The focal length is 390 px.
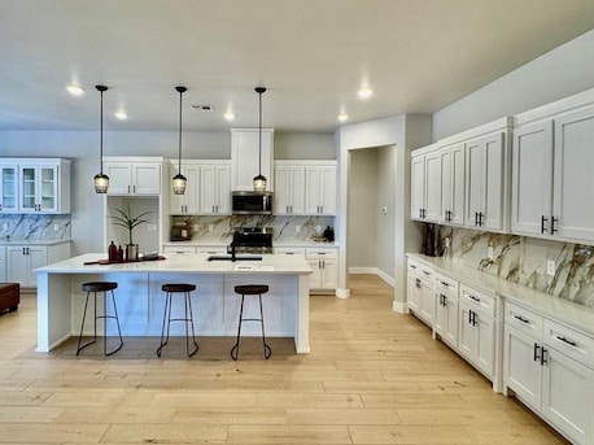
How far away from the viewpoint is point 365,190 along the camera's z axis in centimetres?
902

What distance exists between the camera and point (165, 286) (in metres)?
4.33

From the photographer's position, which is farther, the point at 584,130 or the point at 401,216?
the point at 401,216

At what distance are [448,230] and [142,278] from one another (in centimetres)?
404

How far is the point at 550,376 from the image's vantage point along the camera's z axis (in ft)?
9.69

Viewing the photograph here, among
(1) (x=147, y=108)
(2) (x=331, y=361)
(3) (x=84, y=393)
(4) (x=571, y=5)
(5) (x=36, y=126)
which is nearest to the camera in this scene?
(4) (x=571, y=5)

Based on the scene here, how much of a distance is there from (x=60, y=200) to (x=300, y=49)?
5683mm

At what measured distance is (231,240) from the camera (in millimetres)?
7323

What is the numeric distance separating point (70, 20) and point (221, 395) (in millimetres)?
3198

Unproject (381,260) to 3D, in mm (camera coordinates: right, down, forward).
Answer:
(1857, 815, 8898)

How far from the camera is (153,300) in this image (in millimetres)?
4788

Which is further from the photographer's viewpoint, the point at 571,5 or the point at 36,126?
the point at 36,126

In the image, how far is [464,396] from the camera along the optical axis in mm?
3571

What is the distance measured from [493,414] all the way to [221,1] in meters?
3.67

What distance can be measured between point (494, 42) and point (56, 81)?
14.2 ft

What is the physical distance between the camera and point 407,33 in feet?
9.78

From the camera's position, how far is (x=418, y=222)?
5.98m

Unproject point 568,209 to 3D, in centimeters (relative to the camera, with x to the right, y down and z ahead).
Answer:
(192, -10, 291)

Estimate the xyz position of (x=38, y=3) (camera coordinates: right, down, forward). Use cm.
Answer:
(-171, -145, 243)

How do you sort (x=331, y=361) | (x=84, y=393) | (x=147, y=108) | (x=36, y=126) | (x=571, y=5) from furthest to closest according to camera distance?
(x=36, y=126) → (x=147, y=108) → (x=331, y=361) → (x=84, y=393) → (x=571, y=5)

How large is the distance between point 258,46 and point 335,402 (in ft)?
9.98

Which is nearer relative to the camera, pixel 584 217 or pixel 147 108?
pixel 584 217

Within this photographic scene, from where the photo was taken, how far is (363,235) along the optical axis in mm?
9109
